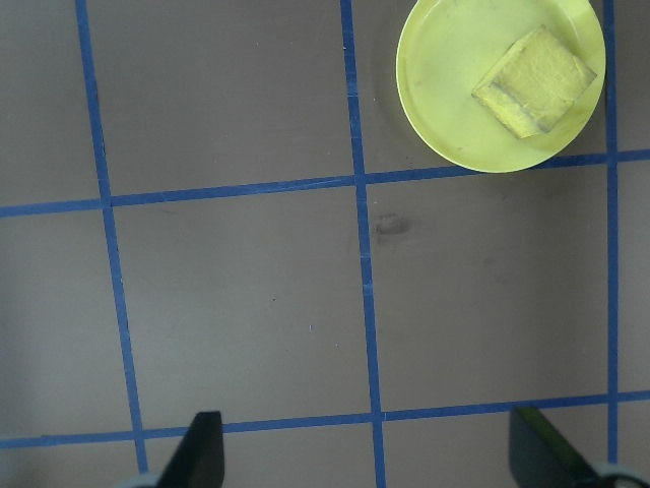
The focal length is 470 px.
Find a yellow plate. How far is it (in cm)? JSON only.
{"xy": [452, 41], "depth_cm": 42.0}
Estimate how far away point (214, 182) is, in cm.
44.2
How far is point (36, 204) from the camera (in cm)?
44.6
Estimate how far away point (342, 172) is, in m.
0.440
